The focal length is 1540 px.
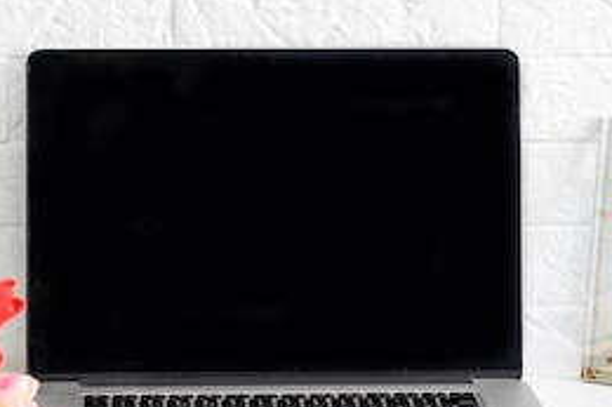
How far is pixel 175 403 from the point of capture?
1334 mm

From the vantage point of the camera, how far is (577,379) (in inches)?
58.6

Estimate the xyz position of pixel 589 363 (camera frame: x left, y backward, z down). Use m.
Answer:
(-0.27, -1.48, 0.15)

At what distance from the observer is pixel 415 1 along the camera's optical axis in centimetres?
143

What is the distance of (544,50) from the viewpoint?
4.75 ft

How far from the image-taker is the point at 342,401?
135 cm

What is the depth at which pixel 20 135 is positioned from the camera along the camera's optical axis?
1418 mm

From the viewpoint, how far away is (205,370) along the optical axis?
139 cm

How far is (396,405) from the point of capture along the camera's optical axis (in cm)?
134

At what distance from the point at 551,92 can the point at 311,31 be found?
234 mm

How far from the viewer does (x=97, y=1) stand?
1400 millimetres

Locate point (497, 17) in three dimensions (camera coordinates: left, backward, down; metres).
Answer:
(-0.18, -1.44, -0.17)

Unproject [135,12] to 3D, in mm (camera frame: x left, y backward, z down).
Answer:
(157, -1405, -176)
